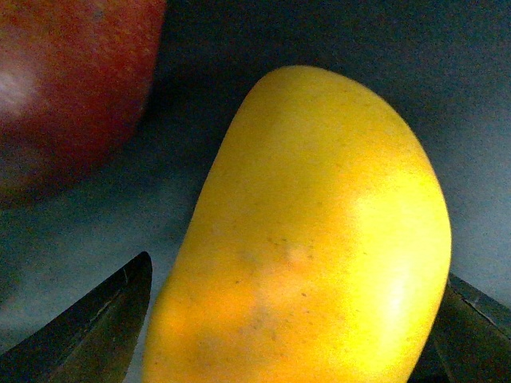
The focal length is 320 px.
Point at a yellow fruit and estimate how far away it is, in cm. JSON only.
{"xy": [307, 278], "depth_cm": 6.0}
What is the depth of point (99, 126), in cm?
7.4
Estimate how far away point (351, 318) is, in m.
0.060
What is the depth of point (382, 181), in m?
0.063
